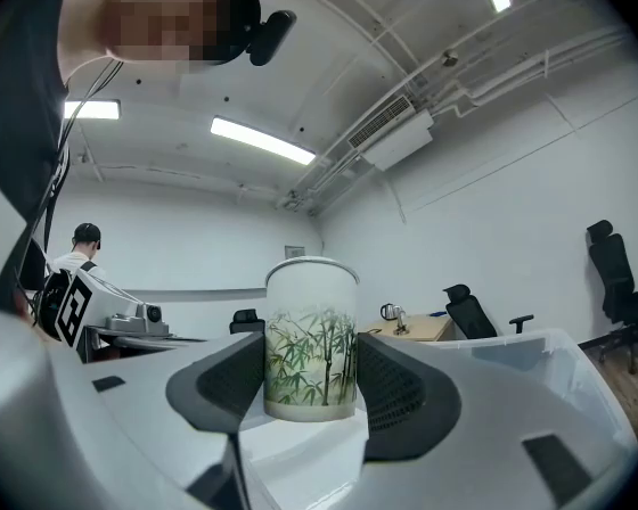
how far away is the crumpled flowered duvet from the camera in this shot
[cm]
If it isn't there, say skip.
skip
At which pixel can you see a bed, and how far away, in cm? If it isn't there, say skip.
skip
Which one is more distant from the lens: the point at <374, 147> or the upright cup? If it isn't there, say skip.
point at <374, 147>
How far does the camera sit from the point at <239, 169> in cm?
237
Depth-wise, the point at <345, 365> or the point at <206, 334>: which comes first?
point at <345, 365>
